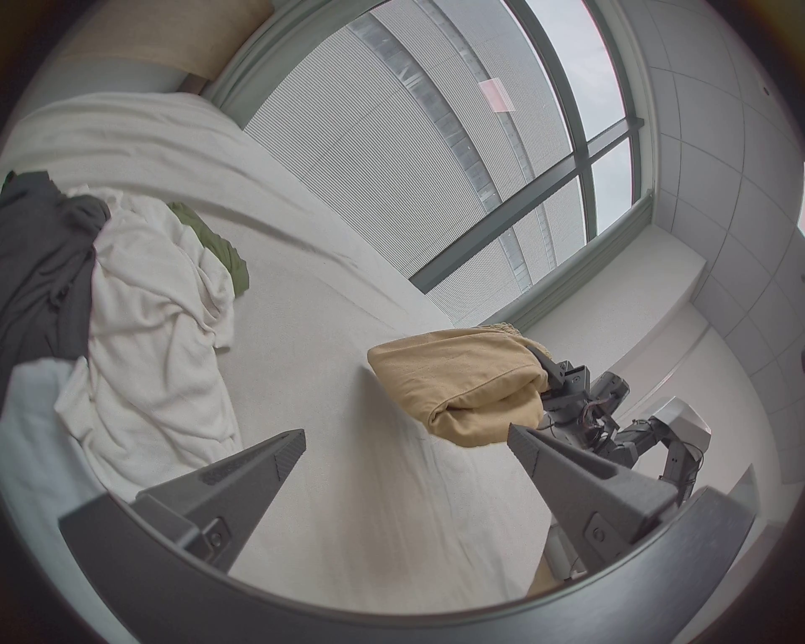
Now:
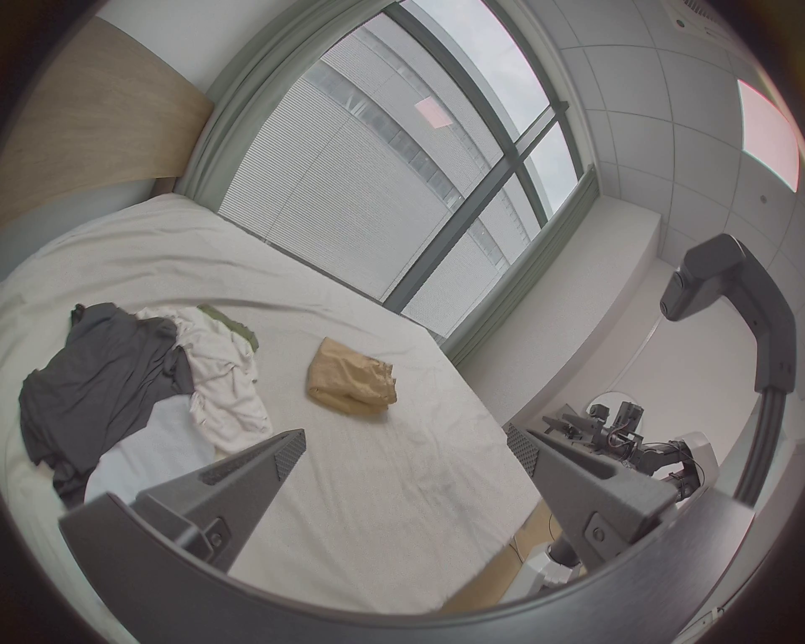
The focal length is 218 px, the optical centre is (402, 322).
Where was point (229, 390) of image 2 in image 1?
[157, 367]
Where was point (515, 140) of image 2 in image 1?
[587, 140]
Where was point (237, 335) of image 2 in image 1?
[213, 255]
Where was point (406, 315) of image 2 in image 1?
[431, 298]
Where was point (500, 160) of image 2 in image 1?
[569, 157]
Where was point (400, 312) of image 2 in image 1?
[426, 293]
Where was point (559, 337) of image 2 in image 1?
[583, 360]
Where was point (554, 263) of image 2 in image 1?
[593, 282]
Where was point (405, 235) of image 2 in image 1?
[453, 207]
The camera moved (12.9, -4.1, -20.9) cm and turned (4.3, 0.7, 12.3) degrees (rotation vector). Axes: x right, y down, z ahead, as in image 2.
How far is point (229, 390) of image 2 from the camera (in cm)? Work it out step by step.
In image 1: (157, 367)
Lens distortion: too large to triangulate
Estimated depth ≈ 30.3 cm
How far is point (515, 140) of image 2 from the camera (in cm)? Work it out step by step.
In image 1: (587, 140)
Lens distortion: too large to triangulate
Estimated depth ≈ 134.3 cm
